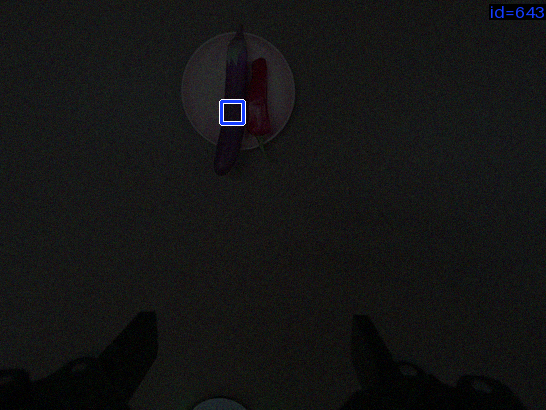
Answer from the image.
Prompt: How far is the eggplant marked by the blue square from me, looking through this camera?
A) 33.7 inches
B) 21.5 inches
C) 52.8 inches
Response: B

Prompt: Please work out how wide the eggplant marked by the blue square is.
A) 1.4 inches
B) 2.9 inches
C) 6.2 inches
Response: A

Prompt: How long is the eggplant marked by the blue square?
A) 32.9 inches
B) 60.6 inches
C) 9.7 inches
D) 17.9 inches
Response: C

